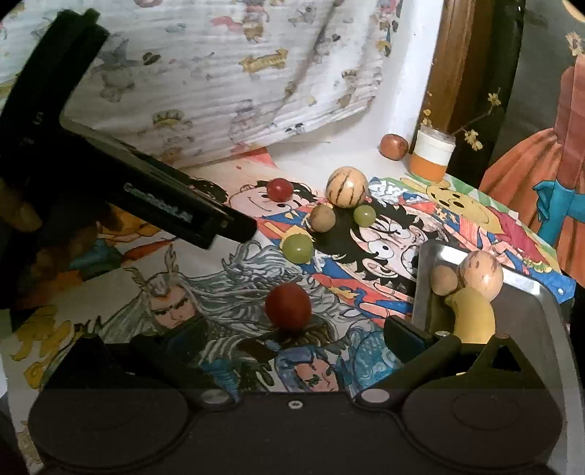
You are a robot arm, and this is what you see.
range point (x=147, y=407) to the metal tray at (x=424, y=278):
9.5 in
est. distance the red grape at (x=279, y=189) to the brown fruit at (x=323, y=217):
2.9 in
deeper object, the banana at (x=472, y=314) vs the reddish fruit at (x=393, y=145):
the reddish fruit
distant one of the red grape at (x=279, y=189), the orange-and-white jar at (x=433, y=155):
the orange-and-white jar
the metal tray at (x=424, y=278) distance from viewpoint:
9.2 in
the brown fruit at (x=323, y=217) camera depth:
10.6 in
